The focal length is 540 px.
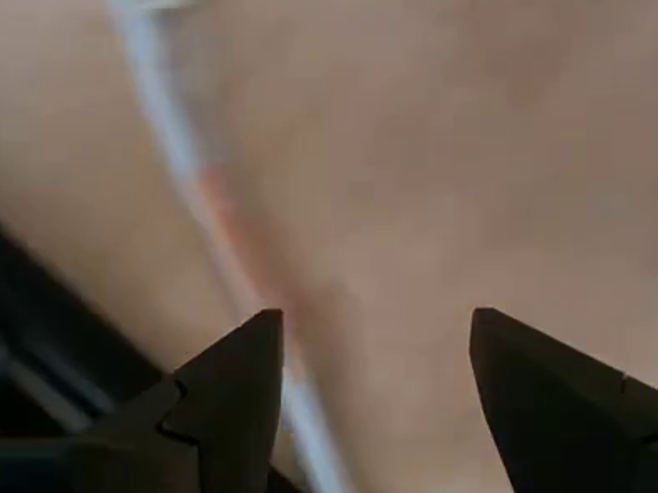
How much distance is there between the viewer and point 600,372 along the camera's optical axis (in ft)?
0.25

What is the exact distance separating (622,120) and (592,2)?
0.080ft

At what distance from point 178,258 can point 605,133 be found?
0.11m

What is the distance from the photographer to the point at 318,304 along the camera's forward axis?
15.0 centimetres

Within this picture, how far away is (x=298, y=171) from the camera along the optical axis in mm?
134

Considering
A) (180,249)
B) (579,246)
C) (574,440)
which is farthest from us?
(180,249)

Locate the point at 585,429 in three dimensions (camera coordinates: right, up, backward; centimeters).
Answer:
(3.2, -2.3, -6.8)

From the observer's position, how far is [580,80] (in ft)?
0.36

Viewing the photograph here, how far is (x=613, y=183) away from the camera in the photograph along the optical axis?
0.380 ft

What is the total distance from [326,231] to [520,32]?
64mm

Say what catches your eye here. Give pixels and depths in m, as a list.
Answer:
- toothbrush (205, 193): 0.144 m

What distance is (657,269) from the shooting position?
0.397ft

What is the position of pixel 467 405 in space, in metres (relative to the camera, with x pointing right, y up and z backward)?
(0.038, -0.044, -0.150)

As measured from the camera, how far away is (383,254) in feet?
0.45

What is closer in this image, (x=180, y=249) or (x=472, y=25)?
(x=472, y=25)

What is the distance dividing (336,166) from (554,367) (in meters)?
0.07

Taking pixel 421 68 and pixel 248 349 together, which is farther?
pixel 421 68

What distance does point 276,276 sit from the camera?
149 millimetres
